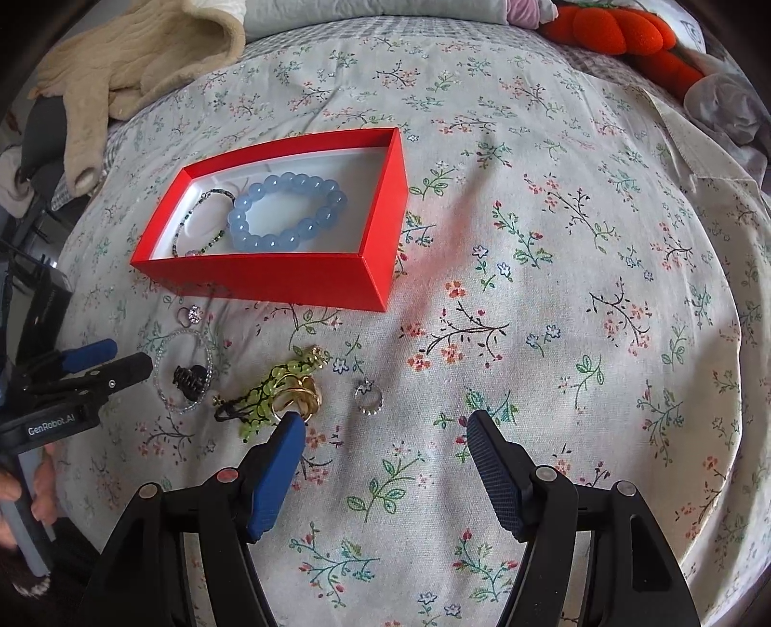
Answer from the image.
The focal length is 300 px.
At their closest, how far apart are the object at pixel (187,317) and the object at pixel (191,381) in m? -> around 0.031 meters
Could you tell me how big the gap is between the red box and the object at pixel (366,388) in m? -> around 0.036 meters
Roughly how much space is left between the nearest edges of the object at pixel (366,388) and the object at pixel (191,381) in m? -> around 0.106 meters
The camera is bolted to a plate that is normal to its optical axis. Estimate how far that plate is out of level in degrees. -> around 22 deg
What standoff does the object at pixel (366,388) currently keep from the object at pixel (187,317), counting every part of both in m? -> around 0.131 meters
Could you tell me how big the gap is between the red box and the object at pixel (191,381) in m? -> around 0.047 meters
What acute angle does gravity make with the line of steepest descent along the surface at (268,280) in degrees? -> around 0 deg
